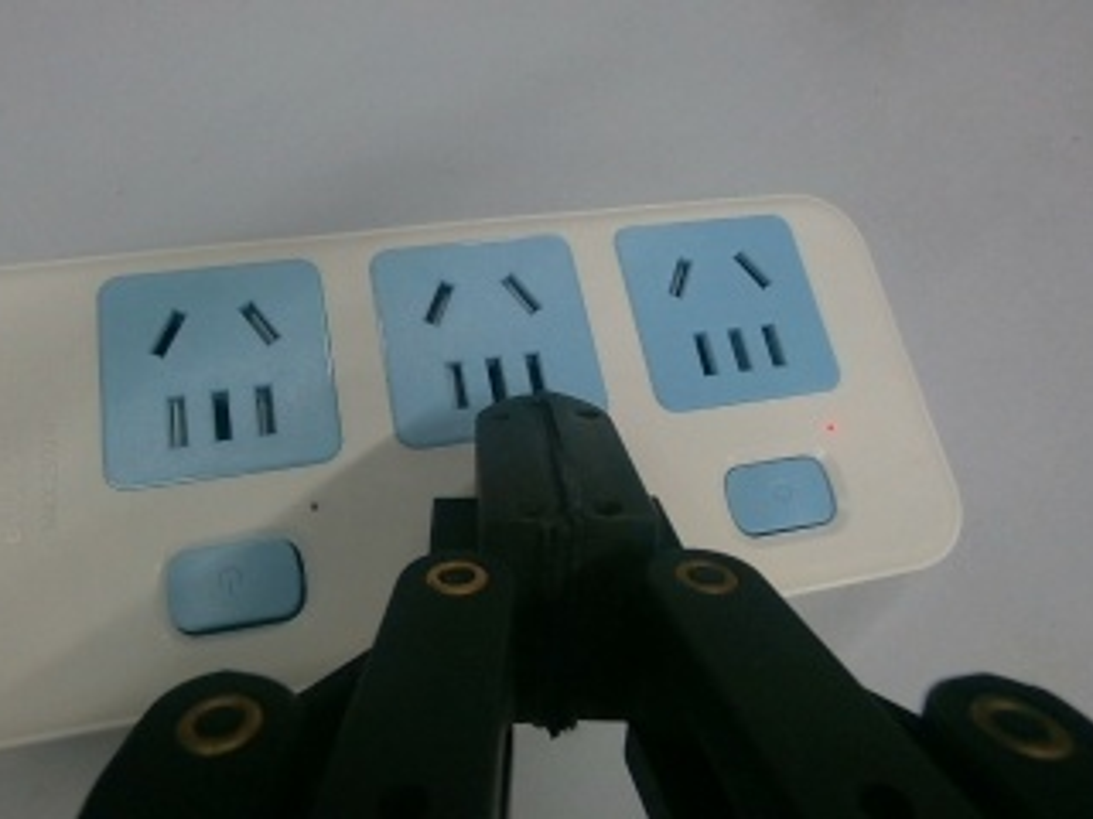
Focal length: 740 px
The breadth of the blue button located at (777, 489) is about 0.011 m.
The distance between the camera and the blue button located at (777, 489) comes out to 0.118 m.
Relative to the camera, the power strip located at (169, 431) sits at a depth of 0.109 m.
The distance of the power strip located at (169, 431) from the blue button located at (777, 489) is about 0.094 m.
